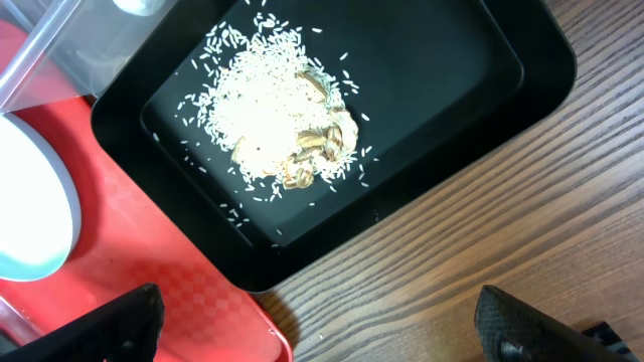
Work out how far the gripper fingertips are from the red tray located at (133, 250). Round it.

That's about 29 cm.

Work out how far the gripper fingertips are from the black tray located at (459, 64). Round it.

That's about 19 cm.

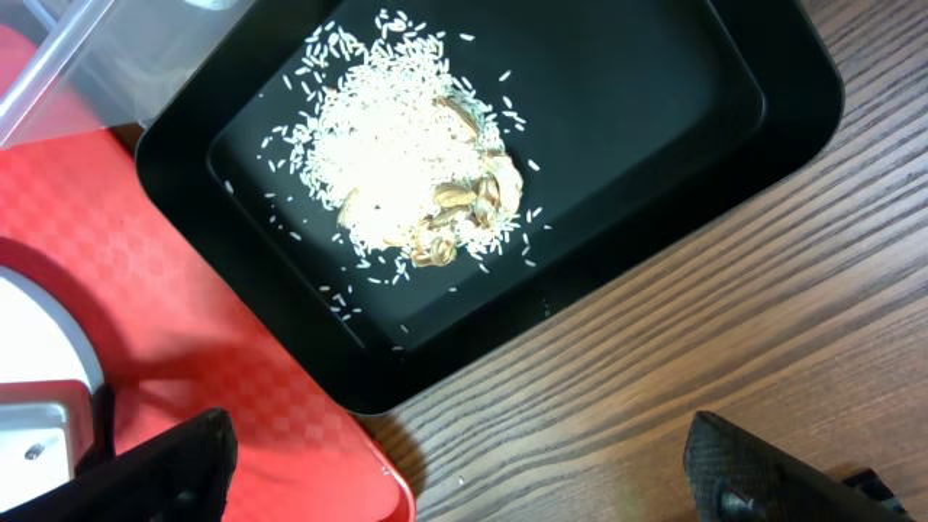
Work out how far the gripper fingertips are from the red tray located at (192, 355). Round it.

That's about 29 cm.

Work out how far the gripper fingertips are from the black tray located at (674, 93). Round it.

That's about 19 cm.

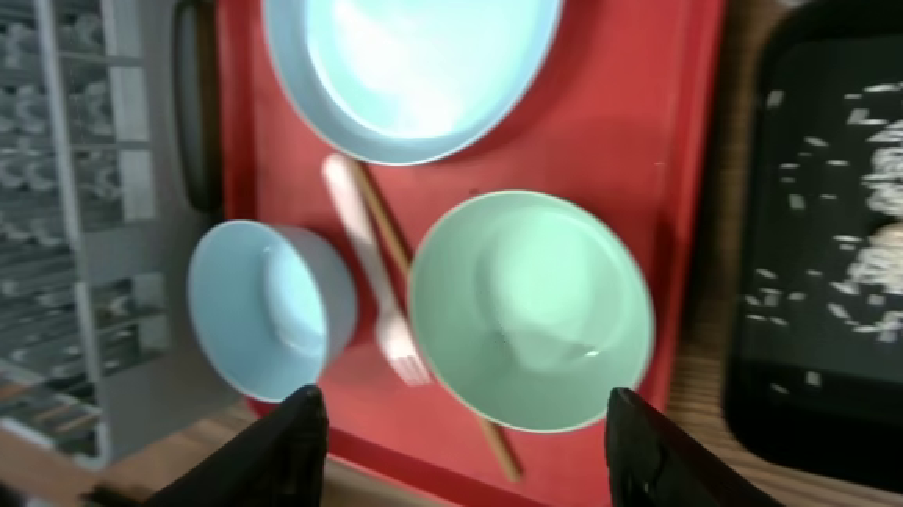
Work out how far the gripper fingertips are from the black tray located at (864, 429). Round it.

That's about 23 cm.

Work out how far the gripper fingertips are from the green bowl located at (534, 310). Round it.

That's about 19 cm.

